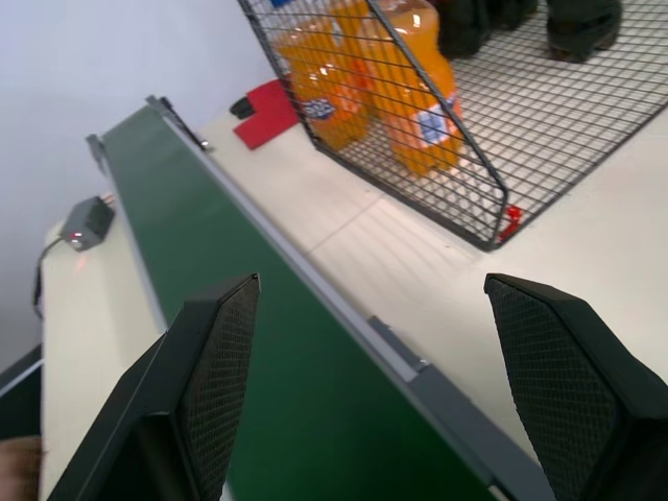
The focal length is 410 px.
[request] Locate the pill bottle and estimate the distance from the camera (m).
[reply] I can't see the pill bottle here.
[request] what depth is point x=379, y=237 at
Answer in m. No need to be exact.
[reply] ~0.34 meters
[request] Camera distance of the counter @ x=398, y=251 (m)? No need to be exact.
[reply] ~0.32 meters
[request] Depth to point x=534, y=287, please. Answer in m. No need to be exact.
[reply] ~0.09 meters
